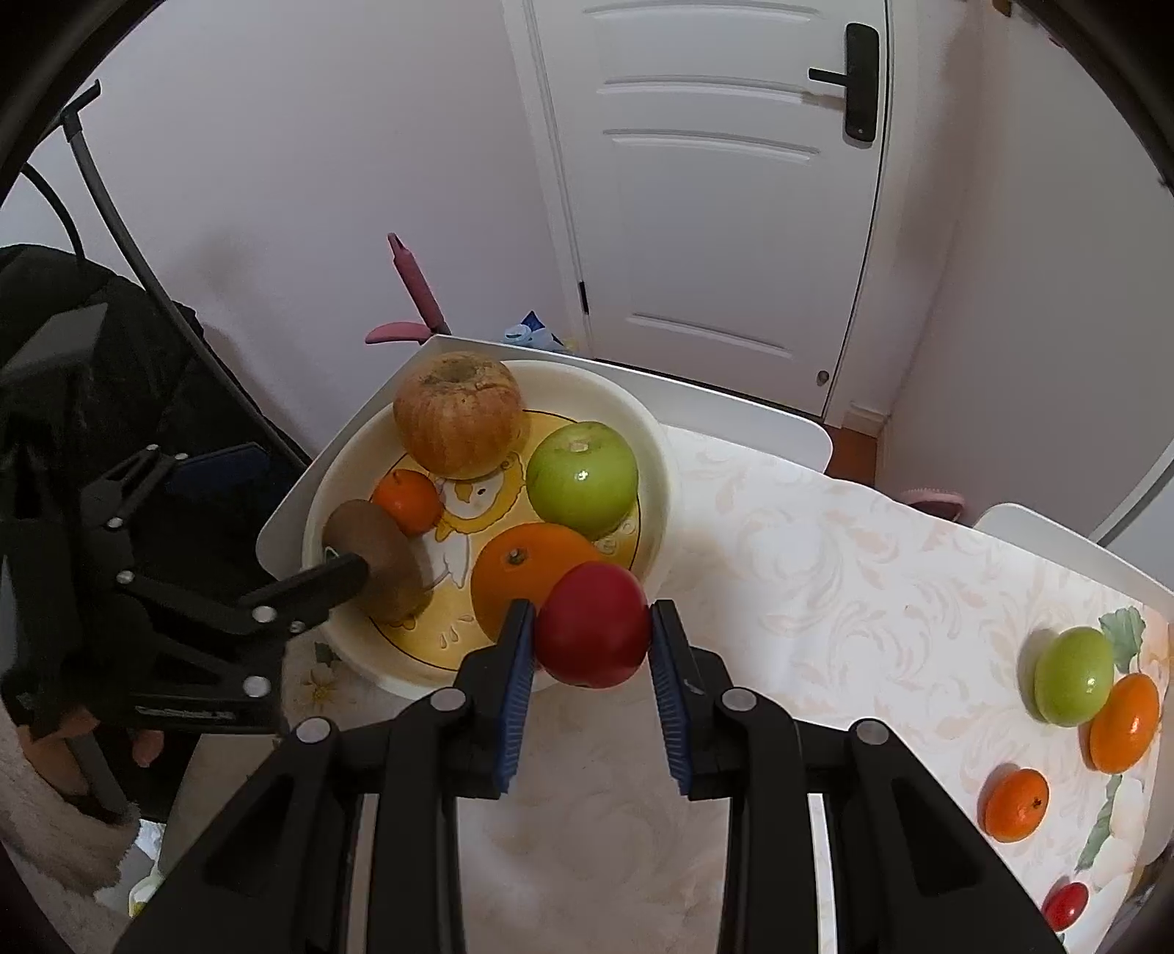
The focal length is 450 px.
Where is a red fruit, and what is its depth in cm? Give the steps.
Pixel: (594, 622)
Edge pixels: (583, 687), (604, 562)
Size in the image = √((604 − 583)² + (687 − 562)²) = 127 px
Physical size ≈ 3.3 cm
Depth = focal length × physical size / size in the image = 450 × 3.3 / 127 = 11.7 cm
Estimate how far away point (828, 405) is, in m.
1.142
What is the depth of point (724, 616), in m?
0.196
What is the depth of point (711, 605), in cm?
20.0
